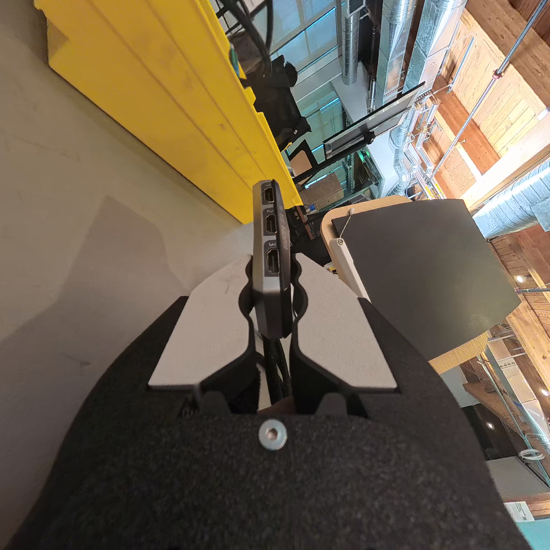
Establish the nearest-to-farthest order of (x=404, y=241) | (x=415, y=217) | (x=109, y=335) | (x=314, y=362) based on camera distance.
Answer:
(x=314, y=362) < (x=109, y=335) < (x=404, y=241) < (x=415, y=217)

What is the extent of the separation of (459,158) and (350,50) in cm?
308.1

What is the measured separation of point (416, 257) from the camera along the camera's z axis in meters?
0.45

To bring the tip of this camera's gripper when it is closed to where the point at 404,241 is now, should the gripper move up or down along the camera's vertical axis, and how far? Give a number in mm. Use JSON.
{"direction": "up", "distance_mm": 55}

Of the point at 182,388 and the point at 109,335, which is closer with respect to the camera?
the point at 182,388

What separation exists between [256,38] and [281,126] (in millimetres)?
1620

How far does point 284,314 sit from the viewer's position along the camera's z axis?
0.11m

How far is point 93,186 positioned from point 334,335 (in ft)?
0.54

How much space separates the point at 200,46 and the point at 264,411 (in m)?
0.24

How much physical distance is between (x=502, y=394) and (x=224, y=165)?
7.39m

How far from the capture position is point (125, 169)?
0.577 feet

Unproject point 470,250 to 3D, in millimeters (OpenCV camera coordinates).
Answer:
(443, -56, 524)

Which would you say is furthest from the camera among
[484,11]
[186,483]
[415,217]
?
[484,11]

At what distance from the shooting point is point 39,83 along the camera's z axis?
0.452 ft

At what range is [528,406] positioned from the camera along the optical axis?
404.2 centimetres

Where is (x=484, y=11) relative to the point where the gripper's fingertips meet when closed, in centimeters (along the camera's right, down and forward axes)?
(224.7, -281.0, 232.7)

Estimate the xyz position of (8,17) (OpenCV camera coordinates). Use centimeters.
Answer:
(-15.8, -15.3, 13.7)

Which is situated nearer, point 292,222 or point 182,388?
point 182,388

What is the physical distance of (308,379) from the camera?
2.78 inches

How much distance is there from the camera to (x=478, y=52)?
2.96m

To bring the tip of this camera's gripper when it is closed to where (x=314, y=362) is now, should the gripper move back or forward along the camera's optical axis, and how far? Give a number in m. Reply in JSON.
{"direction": "back", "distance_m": 0.075}

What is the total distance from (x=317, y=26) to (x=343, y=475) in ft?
23.29

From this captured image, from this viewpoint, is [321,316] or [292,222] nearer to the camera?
[321,316]

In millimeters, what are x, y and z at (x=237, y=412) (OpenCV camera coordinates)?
(-28, 103, 172)

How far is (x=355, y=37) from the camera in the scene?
4502 mm

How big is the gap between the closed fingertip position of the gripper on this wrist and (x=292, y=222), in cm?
265.1

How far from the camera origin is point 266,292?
99 mm
